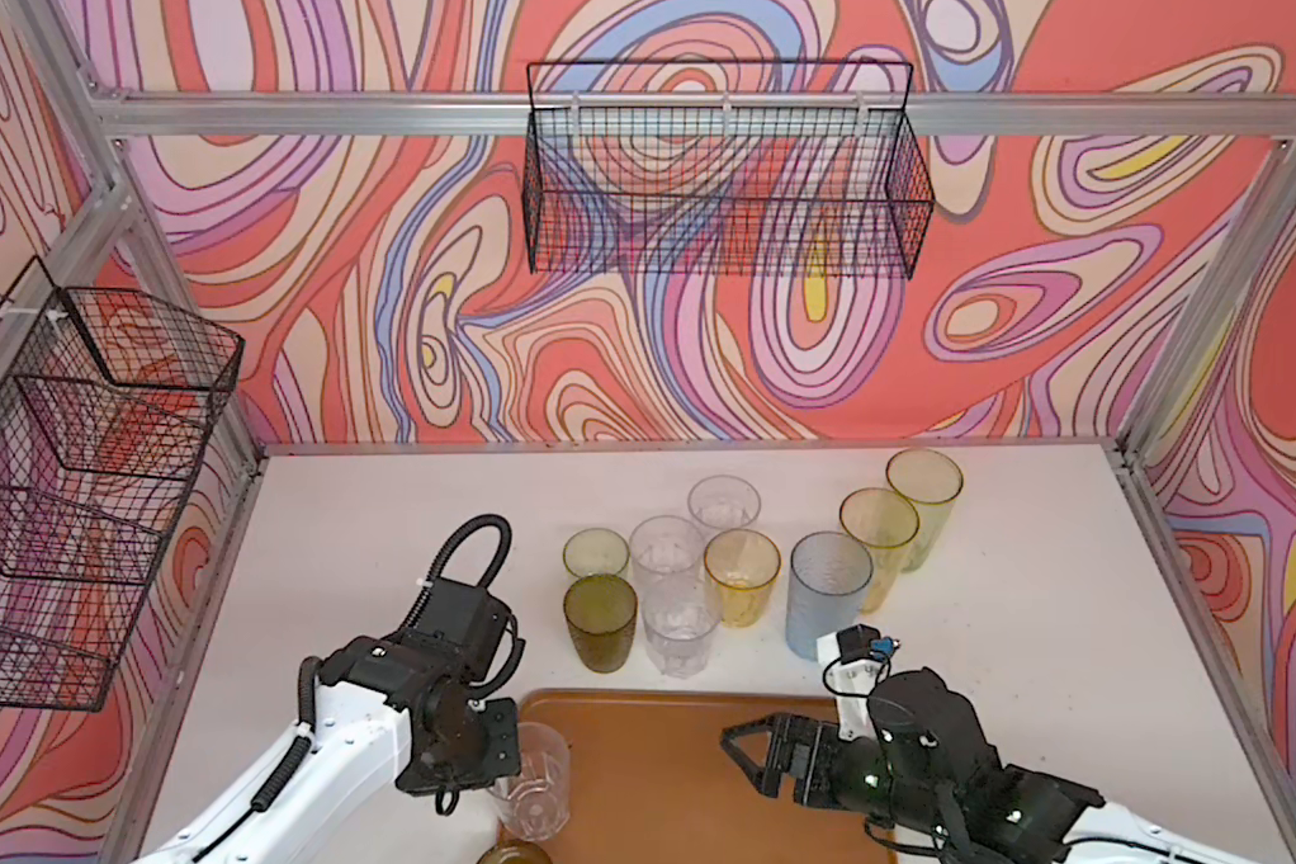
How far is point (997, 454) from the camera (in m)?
1.265
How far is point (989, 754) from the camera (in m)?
0.637
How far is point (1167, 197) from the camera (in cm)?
100.8
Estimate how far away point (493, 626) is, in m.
0.707
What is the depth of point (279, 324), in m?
1.117
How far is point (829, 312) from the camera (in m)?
1.125
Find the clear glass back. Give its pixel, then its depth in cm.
(719, 501), 112.5 cm
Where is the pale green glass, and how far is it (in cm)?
(587, 552), 103.8 cm
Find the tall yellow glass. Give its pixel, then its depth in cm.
(884, 522), 104.3 cm
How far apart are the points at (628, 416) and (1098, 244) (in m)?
0.596
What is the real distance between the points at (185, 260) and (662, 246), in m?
0.535
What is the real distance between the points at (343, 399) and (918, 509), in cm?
73.4
